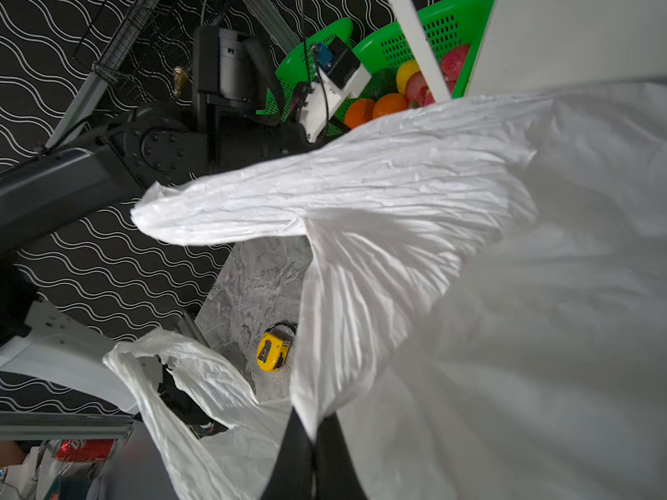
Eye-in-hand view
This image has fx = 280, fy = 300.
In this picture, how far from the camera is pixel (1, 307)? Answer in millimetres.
258 millimetres
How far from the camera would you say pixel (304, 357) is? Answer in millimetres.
91 millimetres
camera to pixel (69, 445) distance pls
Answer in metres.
0.657 metres
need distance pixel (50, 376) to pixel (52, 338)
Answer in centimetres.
5.5 centimetres
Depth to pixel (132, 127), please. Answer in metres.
0.226 metres
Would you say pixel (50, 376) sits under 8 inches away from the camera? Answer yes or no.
no
